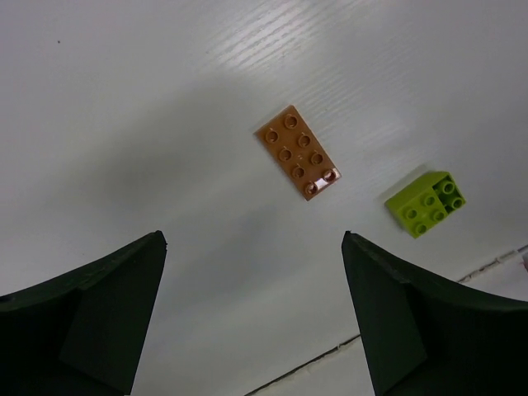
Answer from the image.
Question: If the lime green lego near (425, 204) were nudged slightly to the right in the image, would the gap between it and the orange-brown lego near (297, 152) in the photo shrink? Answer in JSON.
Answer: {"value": "no"}

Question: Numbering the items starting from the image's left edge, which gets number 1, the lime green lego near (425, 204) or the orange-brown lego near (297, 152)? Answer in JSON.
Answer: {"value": "the orange-brown lego"}

